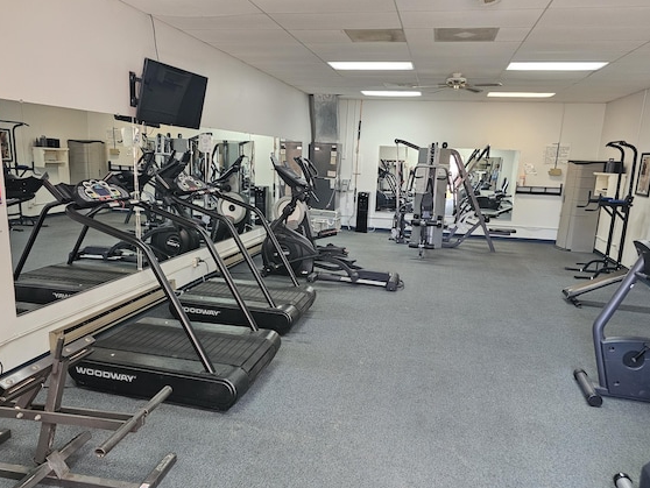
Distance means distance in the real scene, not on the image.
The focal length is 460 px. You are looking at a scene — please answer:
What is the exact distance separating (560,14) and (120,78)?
3.66 metres

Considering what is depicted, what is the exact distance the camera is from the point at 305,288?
4842 millimetres

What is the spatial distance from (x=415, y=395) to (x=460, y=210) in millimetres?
6807

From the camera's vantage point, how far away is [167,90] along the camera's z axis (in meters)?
4.38

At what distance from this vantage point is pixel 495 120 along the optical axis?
9623mm

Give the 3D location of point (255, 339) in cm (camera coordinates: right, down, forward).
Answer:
(-51, 70, 337)

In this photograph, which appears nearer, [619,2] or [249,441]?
[249,441]

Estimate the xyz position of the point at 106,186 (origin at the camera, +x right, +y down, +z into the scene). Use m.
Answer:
(-1.44, -0.38, 3.05)

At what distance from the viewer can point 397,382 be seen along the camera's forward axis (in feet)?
11.0

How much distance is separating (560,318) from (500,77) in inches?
145

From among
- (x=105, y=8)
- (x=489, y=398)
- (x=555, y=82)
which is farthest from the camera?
(x=555, y=82)

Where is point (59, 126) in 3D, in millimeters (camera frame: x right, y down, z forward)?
(-1953, -866, 3406)

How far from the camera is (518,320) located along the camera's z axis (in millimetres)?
4779

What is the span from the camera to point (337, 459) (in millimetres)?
2443

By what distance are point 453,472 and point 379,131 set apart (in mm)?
8618

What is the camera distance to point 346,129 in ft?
33.9

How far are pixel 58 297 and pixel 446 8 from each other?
3.74m

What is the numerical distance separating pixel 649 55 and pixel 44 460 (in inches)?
249

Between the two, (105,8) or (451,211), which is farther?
(451,211)

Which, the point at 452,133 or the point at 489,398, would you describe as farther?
the point at 452,133

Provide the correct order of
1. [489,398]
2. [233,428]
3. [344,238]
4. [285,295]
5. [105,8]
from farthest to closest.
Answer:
[344,238], [285,295], [105,8], [489,398], [233,428]

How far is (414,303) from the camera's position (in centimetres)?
523

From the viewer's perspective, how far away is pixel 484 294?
18.8ft
